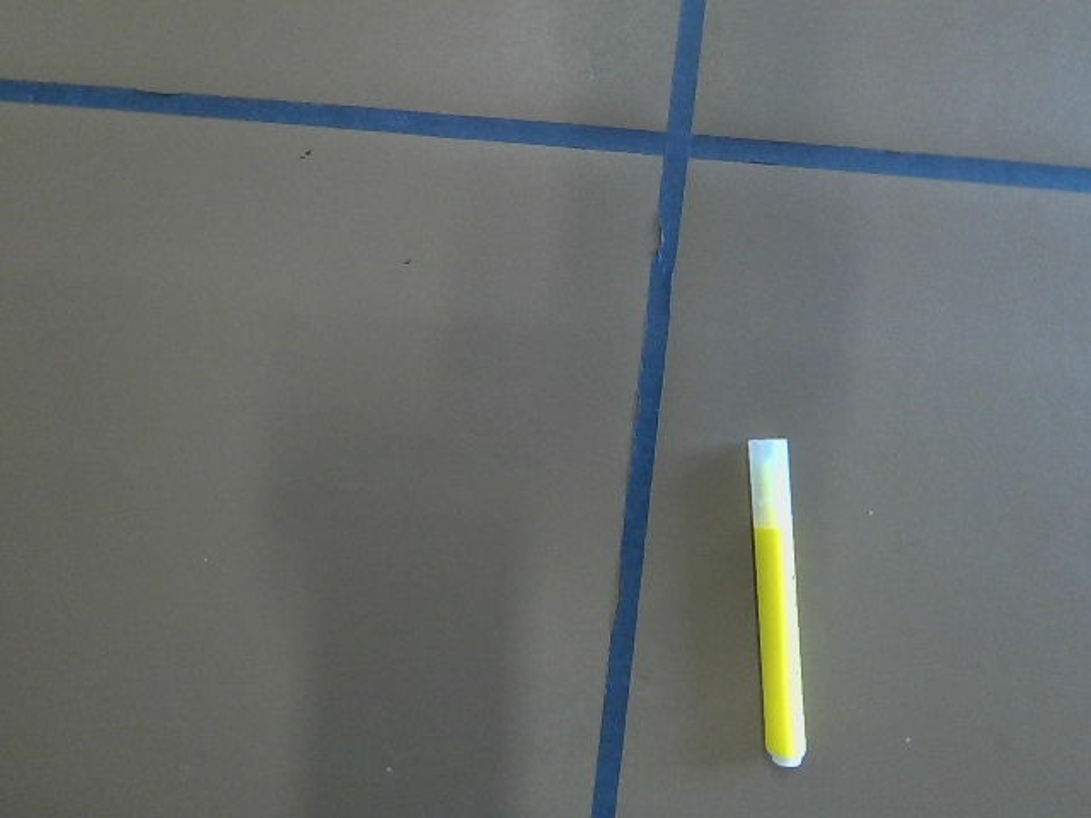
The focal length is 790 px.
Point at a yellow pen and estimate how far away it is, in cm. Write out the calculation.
Pixel: (771, 486)
Opposite edges: (767, 441), (787, 766)
Span in the image = √((787 - 767)² + (766 - 441)²) = 326 px
True span ≈ 13.4 cm
Distance from the camera = focal length · true span / span in the image = 790 · 13.4 / 326 = 32.5 cm
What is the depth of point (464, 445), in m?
0.339
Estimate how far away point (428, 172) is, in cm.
34.0
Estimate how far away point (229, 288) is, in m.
0.346
